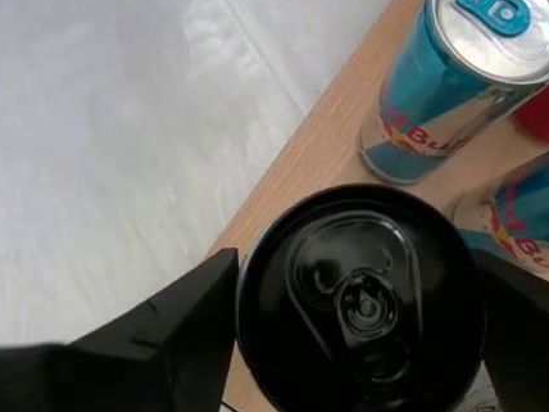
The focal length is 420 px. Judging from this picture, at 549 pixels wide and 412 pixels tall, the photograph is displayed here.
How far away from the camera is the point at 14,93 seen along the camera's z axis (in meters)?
0.32

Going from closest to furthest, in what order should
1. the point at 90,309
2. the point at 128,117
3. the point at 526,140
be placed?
the point at 526,140, the point at 90,309, the point at 128,117

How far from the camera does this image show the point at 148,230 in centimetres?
29.7

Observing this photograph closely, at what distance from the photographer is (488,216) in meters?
0.19

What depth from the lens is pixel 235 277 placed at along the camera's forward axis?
0.09 metres

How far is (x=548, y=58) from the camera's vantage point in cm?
12.0

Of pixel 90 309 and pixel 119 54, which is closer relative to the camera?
pixel 90 309

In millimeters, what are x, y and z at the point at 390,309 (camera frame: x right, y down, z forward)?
(24, 21, 85)

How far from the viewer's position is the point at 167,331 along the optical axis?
0.07m

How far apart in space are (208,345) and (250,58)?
28.0 centimetres

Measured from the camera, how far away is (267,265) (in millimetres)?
89

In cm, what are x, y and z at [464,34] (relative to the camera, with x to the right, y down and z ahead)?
(6.0, -5.4, 12.6)

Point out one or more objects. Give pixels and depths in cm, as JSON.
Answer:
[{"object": "light-wood shelf board", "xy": [309, 164], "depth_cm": 25.0}, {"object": "black-topped can", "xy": [357, 308], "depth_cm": 8.5}]

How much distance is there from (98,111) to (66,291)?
0.418 ft

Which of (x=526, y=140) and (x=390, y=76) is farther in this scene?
(x=526, y=140)

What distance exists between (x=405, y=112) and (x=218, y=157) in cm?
16.6

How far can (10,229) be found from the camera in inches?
11.80

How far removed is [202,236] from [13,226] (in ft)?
0.41
